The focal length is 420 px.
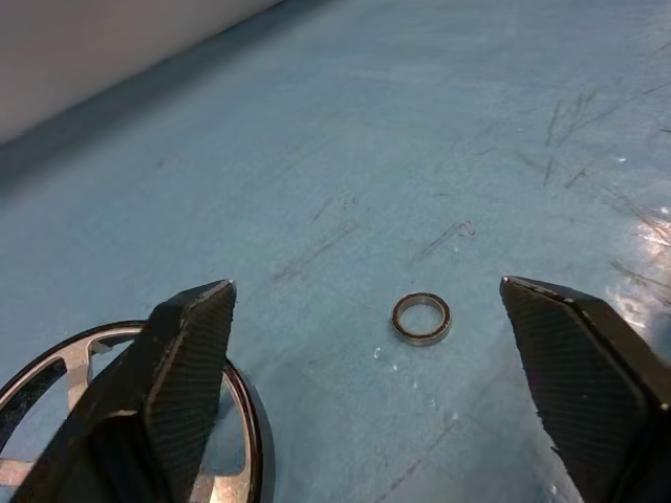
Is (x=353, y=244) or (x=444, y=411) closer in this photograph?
(x=444, y=411)

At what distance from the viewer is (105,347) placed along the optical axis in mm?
135

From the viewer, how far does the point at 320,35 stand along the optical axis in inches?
15.39

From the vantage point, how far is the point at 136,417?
0.059 m

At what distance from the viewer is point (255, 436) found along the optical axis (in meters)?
0.103

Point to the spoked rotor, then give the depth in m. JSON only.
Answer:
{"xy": [79, 357], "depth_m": 0.127}

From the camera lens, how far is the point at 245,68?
1.217ft

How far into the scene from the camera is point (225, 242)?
7.85 inches

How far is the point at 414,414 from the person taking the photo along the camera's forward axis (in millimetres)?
121

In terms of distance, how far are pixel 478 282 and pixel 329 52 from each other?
279 millimetres

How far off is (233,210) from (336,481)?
0.476 ft

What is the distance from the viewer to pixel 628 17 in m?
0.270

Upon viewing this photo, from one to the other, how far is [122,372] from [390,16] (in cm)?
40.9

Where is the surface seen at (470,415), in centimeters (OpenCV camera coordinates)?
(3.9, 4.6, 11.7)

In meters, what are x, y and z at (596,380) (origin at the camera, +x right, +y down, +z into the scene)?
(0.045, 0.022, 0.070)

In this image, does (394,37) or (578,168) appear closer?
(578,168)

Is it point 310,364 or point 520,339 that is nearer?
point 520,339

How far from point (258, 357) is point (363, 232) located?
0.070 m

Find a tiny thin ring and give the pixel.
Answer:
(421, 318)
